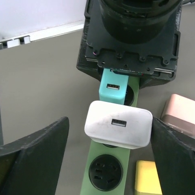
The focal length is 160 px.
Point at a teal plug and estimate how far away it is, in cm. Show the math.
Pixel: (113, 92)
Endpoints: (100, 84), (126, 89)
Apparent size = √((126 - 100)² + (89 - 84)²) = 26 px
Real size ≈ 2.6 cm
Depth = focal length · real size / apparent size = 160 · 2.6 / 26 = 16.0 cm
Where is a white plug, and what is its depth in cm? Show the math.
Pixel: (118, 124)
Endpoints: (86, 119), (151, 131)
Apparent size = √((151 - 86)² + (131 - 119)²) = 66 px
Real size ≈ 5.2 cm
Depth = focal length · real size / apparent size = 160 · 5.2 / 66 = 12.6 cm
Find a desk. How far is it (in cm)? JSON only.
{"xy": [35, 89], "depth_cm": 23.2}
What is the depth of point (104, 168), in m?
0.166
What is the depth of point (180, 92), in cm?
23.6
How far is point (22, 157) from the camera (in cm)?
7.1
